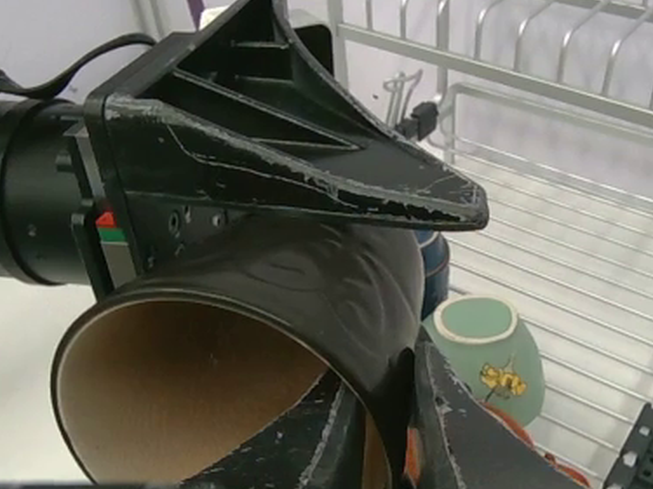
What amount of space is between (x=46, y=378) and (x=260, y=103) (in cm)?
43.7

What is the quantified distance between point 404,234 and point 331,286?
0.042m

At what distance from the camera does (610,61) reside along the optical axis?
0.465m

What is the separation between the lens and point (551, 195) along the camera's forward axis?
25.82 inches

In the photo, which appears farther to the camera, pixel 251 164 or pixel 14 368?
pixel 14 368

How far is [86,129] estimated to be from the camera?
0.160 metres

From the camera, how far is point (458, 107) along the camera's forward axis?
2.272 ft

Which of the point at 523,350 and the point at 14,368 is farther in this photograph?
the point at 14,368

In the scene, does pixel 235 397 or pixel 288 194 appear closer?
pixel 288 194

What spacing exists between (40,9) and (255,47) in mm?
724

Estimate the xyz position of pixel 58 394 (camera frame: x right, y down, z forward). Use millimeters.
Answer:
(-52, 29, 138)

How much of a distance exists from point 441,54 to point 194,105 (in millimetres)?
320

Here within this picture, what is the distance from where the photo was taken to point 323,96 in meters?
0.180

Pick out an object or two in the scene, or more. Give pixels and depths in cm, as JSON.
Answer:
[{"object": "dish rack", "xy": [615, 107], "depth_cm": 38.5}, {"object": "mint-green mug", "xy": [484, 350], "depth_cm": 37.9}]

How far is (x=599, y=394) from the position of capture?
467 millimetres

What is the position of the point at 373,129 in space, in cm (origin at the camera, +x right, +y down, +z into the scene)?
(1.2, -2.8, 16.8)

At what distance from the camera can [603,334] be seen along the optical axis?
0.510m

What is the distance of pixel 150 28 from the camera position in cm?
91.9
